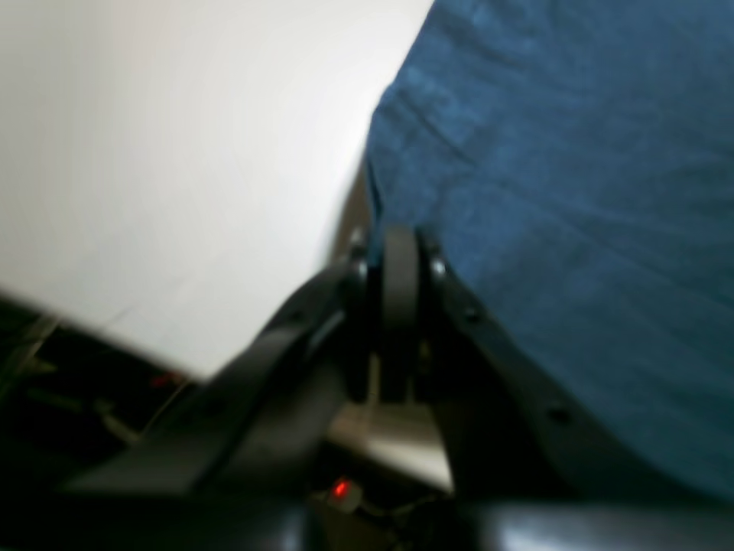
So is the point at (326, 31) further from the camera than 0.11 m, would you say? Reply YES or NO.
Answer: YES.
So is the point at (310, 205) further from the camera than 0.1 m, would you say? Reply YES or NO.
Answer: YES.
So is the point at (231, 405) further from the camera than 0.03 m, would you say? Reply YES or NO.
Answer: YES.
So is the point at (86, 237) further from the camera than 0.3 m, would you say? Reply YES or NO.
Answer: NO.
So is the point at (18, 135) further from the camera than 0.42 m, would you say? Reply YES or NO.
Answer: NO.
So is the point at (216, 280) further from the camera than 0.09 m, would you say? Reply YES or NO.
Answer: YES.
